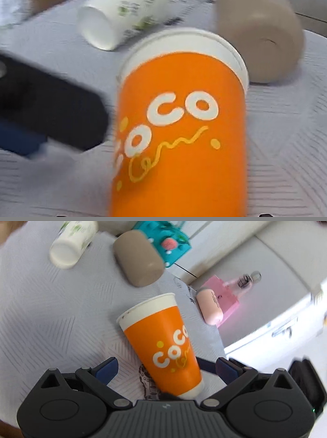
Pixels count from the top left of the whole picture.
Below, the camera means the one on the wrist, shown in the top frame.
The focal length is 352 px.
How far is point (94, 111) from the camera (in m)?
0.104
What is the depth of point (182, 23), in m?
0.381
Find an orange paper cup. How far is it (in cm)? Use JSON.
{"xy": [179, 171], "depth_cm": 11.6}
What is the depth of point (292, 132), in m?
0.253
